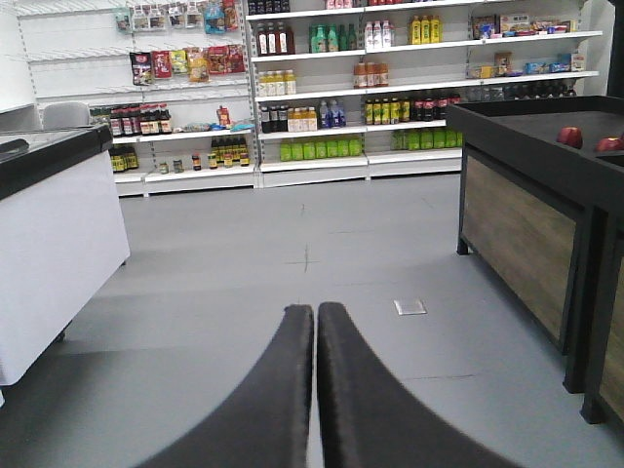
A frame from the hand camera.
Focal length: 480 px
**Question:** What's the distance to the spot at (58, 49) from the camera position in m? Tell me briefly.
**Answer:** Its depth is about 3.99 metres.

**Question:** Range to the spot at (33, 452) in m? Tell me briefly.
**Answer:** Its depth is about 1.41 metres.

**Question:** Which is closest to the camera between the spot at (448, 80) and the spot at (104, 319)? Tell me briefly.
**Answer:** The spot at (104, 319) is closest.

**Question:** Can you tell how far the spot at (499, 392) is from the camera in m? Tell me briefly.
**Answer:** Maybe 1.50 metres.

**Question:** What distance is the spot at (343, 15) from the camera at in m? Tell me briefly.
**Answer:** Roughly 3.89 metres.

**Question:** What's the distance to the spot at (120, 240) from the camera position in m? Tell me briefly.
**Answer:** Its depth is about 1.84 metres.

